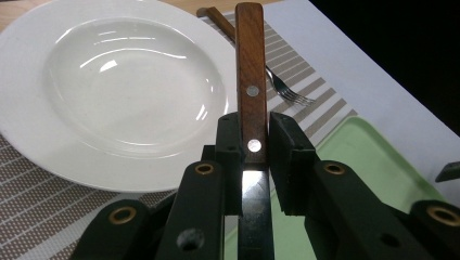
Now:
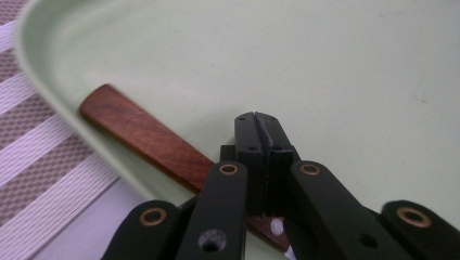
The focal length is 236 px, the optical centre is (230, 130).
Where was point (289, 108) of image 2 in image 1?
out of view
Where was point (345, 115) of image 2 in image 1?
out of view
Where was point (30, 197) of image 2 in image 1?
out of view
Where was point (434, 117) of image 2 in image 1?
out of view
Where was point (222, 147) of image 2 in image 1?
on the gripper
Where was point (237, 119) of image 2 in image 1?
on the gripper
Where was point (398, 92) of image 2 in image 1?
out of view
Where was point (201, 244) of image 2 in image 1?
on the gripper
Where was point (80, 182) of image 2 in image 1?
out of view
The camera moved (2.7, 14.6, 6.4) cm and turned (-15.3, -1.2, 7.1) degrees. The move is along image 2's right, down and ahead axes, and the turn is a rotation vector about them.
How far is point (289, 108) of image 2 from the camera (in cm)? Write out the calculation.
Match in image 1: out of view, so can't triangulate
Estimated depth ≈ 12.7 cm
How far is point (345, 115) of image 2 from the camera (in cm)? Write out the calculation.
Match in image 1: out of view, so can't triangulate
Estimated depth ≈ 13.8 cm
